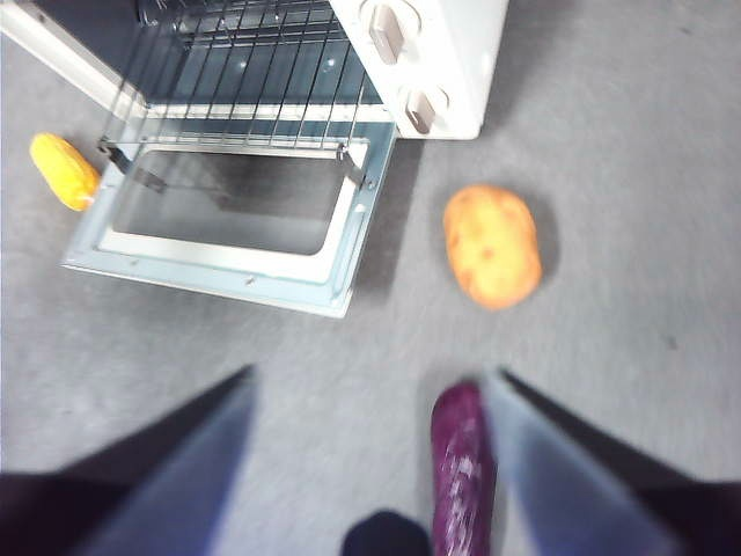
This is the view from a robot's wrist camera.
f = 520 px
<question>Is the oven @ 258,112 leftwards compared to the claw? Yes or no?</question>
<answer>yes</answer>
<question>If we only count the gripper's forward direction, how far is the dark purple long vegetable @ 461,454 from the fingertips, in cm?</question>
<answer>14.5</answer>
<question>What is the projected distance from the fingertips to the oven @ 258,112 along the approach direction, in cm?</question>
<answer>36.7</answer>
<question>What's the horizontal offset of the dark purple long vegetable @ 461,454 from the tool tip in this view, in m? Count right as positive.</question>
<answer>0.051</answer>
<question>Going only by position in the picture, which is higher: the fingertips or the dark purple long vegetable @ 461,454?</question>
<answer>the fingertips</answer>
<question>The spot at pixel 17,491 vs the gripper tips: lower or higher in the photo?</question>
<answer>lower</answer>
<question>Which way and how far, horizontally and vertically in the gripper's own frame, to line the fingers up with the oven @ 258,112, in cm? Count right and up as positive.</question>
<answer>(-10.6, 4.0)</answer>
